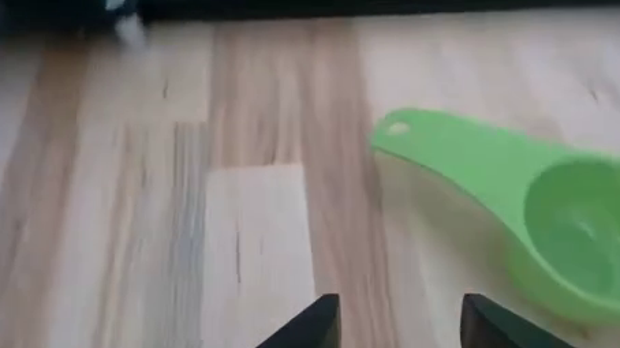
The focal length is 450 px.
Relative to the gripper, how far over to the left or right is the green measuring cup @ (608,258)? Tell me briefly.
Roughly 87 mm right for the green measuring cup.

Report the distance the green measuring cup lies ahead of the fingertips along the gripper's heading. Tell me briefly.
65 mm ahead.

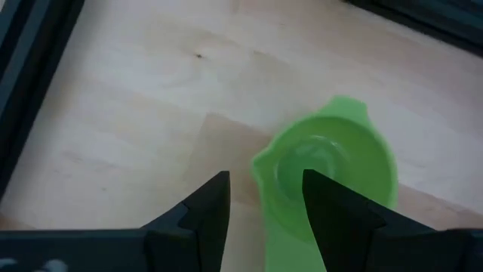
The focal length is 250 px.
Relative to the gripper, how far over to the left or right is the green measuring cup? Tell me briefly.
Roughly 35 mm right for the green measuring cup.

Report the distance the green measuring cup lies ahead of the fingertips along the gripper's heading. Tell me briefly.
20 mm ahead.

